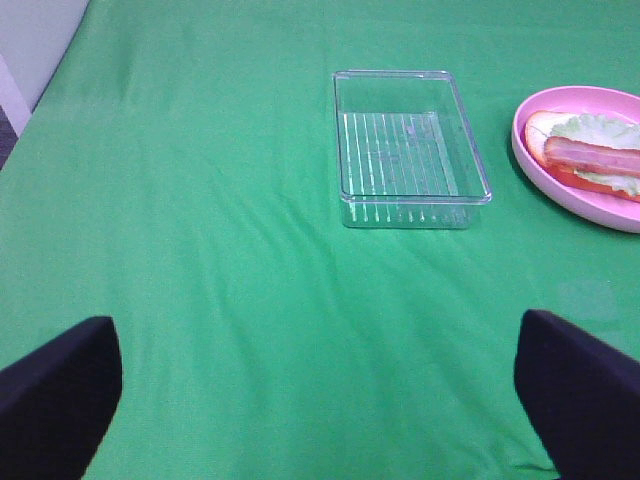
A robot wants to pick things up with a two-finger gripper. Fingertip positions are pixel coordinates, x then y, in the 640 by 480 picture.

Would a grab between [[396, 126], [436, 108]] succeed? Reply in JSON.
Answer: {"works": false, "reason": "finger_hits_object"}

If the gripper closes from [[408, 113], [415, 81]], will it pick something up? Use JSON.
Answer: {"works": true}

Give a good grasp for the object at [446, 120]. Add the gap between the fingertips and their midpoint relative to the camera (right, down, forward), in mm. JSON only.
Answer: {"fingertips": [[427, 127], [475, 121]], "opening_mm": 58, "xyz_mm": [148, -103, 547]}

